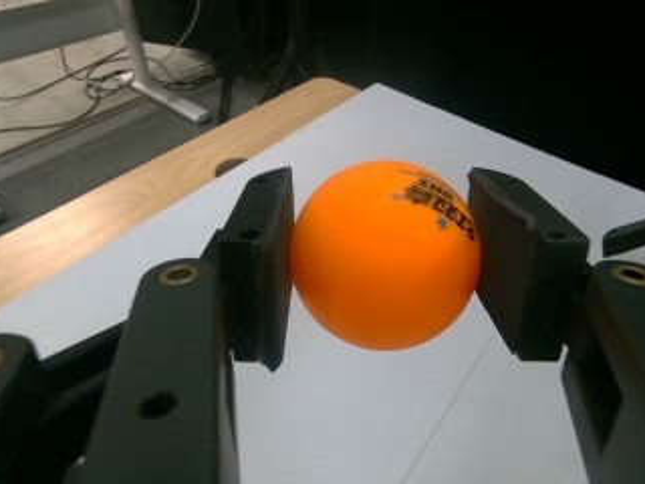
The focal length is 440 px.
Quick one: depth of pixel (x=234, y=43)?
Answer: Somewhere near 182.3 centimeters.
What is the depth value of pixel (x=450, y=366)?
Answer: 31.0 centimeters, roughly.
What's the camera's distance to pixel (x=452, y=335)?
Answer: Roughly 32.7 centimeters.
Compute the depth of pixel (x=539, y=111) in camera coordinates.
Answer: It's roughly 116.8 centimeters from the lens.
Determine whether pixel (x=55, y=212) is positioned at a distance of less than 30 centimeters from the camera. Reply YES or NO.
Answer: NO.
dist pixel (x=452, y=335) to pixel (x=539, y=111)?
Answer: ~107.0 centimeters
